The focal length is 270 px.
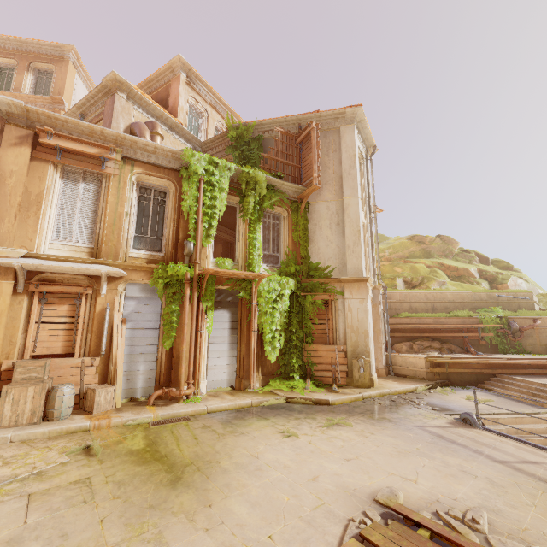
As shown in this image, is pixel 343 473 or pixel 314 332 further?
pixel 314 332

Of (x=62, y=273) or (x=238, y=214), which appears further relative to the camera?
(x=238, y=214)

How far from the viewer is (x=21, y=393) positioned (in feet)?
22.4

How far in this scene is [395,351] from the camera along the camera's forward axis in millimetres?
14250

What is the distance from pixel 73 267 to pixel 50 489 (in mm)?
5642

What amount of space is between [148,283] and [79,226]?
293cm

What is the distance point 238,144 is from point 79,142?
296 inches

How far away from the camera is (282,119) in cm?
1391

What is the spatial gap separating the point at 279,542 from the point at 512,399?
36.6ft

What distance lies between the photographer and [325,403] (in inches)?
361

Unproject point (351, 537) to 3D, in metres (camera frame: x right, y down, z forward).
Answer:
(0.97, 3.28, 3.40)

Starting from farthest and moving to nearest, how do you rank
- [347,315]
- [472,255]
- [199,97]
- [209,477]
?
[472,255], [199,97], [347,315], [209,477]

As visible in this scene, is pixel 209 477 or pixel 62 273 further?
pixel 62 273

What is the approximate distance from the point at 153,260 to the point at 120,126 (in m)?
6.57

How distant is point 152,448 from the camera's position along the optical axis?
5.94m

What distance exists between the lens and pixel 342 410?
8.62 meters

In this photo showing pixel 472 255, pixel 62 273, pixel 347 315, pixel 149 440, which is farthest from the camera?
pixel 472 255

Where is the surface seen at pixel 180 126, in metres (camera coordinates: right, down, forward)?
(-4.92, -7.78, 14.52)

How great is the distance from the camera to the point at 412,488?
14.8 ft

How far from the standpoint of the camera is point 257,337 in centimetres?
1137

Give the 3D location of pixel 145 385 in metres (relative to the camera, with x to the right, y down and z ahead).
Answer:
(-4.33, 3.81, 9.27)

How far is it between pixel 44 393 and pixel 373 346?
11201mm

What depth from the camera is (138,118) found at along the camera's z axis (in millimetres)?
12898
